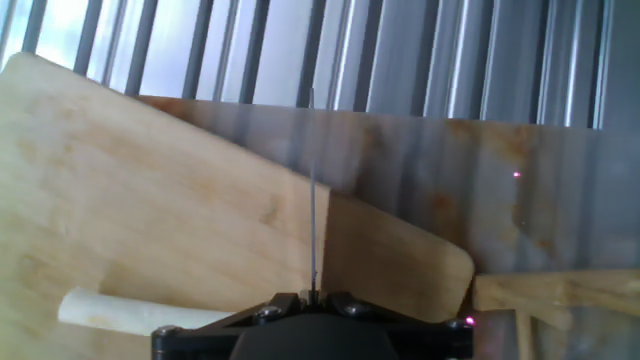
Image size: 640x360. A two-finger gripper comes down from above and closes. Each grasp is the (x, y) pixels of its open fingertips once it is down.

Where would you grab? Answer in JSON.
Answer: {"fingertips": [[134, 348], [145, 282]]}

